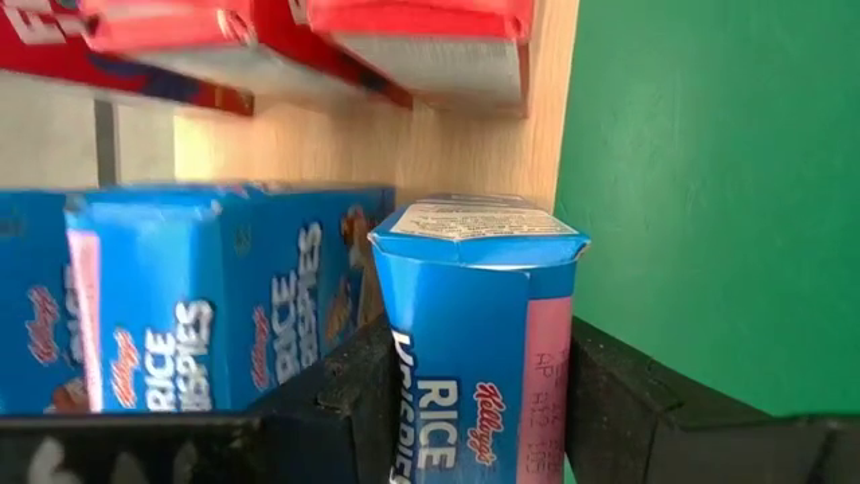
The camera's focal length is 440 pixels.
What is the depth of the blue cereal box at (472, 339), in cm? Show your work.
Actual size ≈ 3.3 cm
Endpoints: (394, 339), (569, 339)
Size in the image = 569 - 394 = 175 px
Distance from the camera = focal length · actual size / size in the image = 440 · 3.3 / 175 = 8.3 cm
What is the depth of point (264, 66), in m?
0.11
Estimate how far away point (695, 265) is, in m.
0.32
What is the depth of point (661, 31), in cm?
30.0
